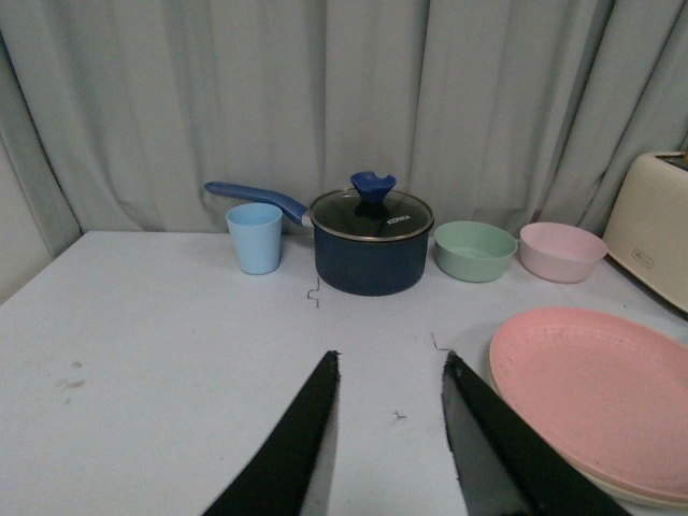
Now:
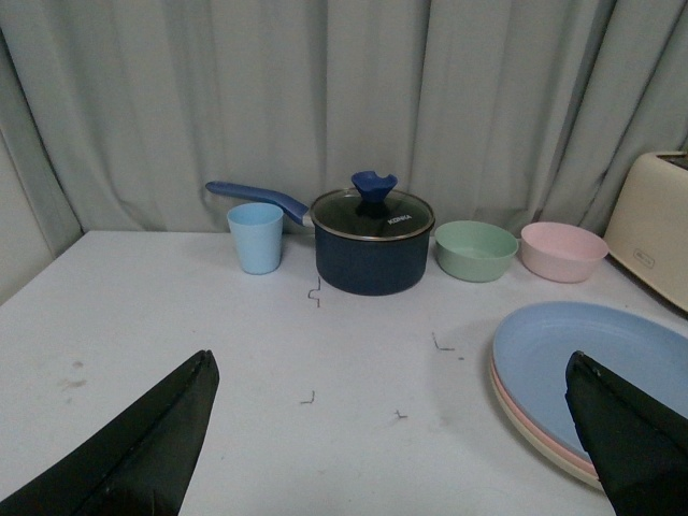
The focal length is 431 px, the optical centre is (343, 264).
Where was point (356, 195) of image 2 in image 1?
[355, 195]
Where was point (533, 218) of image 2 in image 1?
[532, 218]
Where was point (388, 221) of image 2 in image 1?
[387, 222]
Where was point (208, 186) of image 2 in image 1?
[206, 186]
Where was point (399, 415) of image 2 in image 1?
[398, 415]
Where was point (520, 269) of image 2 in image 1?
[519, 269]
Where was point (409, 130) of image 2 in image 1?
[407, 131]
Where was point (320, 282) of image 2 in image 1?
[319, 282]
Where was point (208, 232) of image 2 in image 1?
[207, 233]
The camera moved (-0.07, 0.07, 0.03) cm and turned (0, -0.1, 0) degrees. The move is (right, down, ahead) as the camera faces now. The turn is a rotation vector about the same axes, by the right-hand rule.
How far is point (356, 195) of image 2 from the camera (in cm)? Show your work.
Match in image 1: (355, 195)
Lens distortion: small
Without the rotation = (355, 195) rotated by (0, 0.1, 0) degrees = (356, 195)
Shift in x = 356 - 356 = 0 px, too small to triangulate
Depth by eye ≈ 61.2 cm
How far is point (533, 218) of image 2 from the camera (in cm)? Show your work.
Match in image 1: (532, 218)
Lens distortion: small
Without the rotation = (532, 218) rotated by (0, 0.1, 0) degrees = (533, 218)
Shift in x = 533 - 533 = 0 px, too small to triangulate
Depth by eye ≈ 69.8 cm
